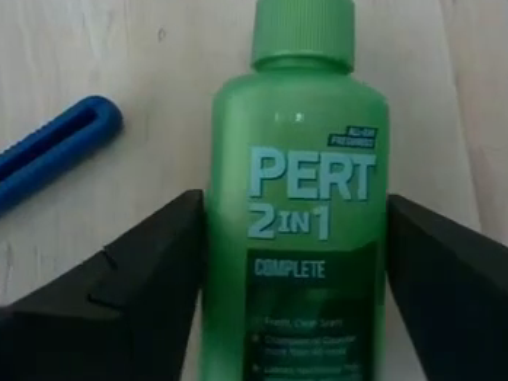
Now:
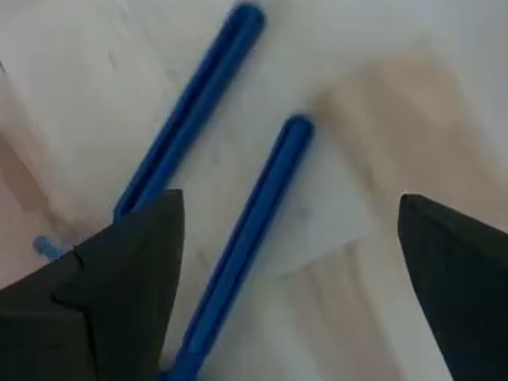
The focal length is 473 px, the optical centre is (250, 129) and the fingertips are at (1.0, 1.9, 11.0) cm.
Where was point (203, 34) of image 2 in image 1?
[37, 110]
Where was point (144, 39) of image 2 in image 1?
out of view
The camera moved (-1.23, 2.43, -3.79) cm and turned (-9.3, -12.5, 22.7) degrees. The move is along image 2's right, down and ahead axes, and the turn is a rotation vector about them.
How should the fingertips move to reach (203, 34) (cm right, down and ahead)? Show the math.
In image 1: (37, 110)
Lens distortion: small
Without the rotation = (37, 110) rotated by (9.3, 12.5, -22.7) degrees = (142, 97)
Disparity in y = 97 - 34 = 63 px
Pixels from centre = 97 - 129 = -32 px
Depth = (focal length * move down - pixels from centre * move ahead) / disparity = (473 * 2.43 - (-32) * (-3.79)) / 63 = (1149.39 - 121.28) / 63 = 1028.11 / 63 = 16.3 cm
Right of the camera = (x - centre x) * depth / focal length = (203 - 250) * 16.3 / 473 = -1.6 cm
Down from the camera = (y - centre y) * depth / focal length = (34 - 129) * 16.3 / 473 = -3.3 cm
Offset = (right, down, depth) - fingertips = (-1.6, -3.3, 16.3) - (1.0, 1.9, 11.0) = (-2.6, -5.2, 5.3) cm
Would the fingertips close on that exact spot? no
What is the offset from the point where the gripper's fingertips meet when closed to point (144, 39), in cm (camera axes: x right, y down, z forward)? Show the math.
In image 1: out of view, so can't triangulate
Estimated depth ~ 16.1 cm
Right of the camera = (x - centre x) * depth / focal length = (144 - 250) * 16.1 / 473 = -3.6 cm
Down from the camera = (y - centre y) * depth / focal length = (39 - 129) * 16.1 / 473 = -3.1 cm
Offset = (right, down, depth) - fingertips = (-3.6, -3.1, 16.1) - (1.0, 1.9, 11.0) = (-4.6, -5.0, 5.1) cm
Would the fingertips close on that exact spot? no
